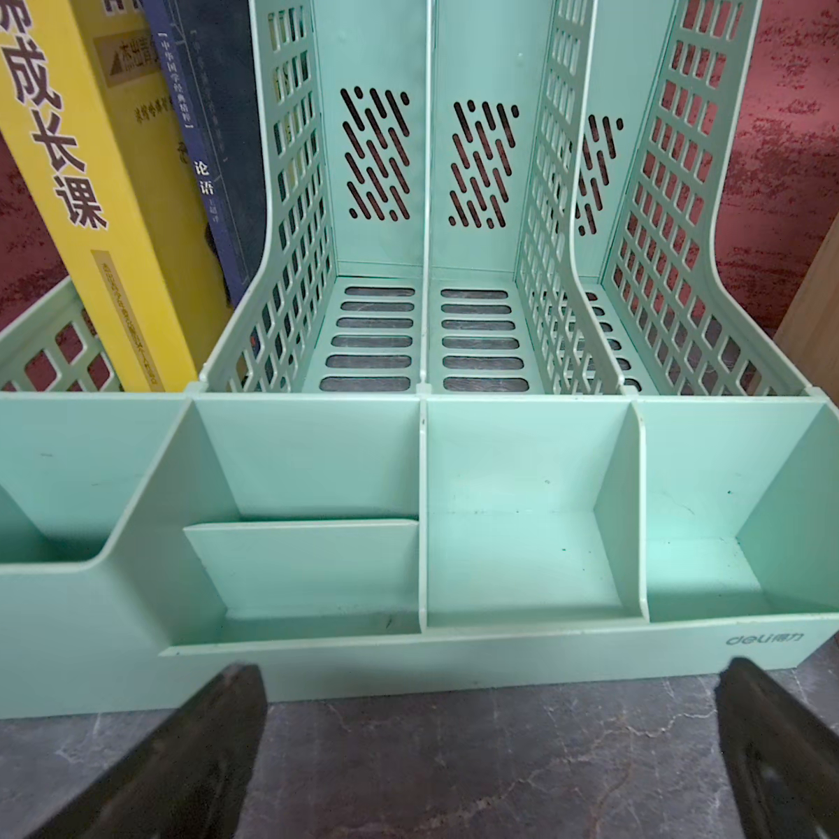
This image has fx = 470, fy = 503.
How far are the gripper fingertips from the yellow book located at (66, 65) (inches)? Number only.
8.9
